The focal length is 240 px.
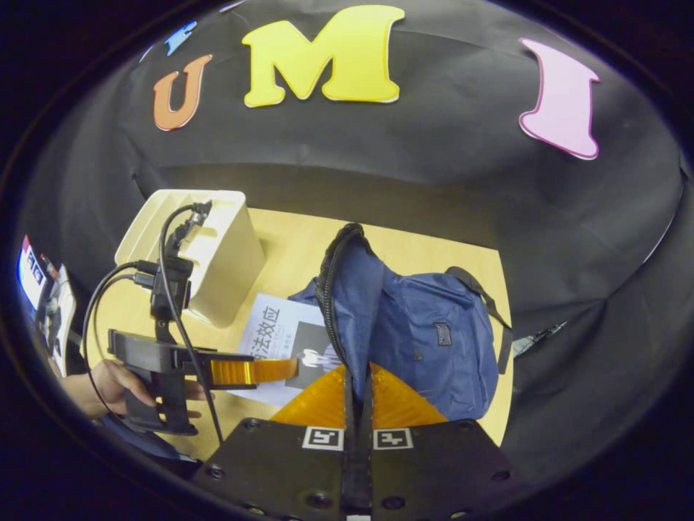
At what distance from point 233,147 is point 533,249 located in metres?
0.826

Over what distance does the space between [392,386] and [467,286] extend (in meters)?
0.380

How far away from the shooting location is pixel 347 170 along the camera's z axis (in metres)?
0.483

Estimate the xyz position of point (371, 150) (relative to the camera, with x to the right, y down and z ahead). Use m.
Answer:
(0.046, -0.253, 0.430)

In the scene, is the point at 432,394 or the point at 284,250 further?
the point at 284,250

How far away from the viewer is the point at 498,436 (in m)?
0.264

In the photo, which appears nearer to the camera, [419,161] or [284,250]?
[419,161]

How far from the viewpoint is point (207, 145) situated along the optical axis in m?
0.519

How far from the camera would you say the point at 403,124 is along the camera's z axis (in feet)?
1.205

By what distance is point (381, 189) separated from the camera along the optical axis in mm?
505

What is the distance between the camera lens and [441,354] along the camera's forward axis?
13.76 inches

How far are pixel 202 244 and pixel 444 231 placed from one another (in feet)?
1.805

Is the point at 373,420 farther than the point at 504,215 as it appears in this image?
No

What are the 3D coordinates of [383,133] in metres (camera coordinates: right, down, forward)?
(0.067, -0.279, 0.394)

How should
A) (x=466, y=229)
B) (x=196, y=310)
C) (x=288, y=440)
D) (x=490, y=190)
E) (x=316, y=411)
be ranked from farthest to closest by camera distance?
(x=466, y=229) → (x=490, y=190) → (x=196, y=310) → (x=316, y=411) → (x=288, y=440)

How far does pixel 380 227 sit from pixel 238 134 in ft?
1.550

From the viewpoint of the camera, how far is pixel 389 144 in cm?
40.7

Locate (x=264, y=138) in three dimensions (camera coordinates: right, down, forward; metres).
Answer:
(-0.194, -0.333, 0.473)

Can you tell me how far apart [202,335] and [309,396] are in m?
0.464

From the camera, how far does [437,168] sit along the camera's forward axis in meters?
0.412

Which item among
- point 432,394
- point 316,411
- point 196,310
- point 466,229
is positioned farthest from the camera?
point 466,229

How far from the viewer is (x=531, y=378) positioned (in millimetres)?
702

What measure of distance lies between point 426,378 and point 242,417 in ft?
1.149
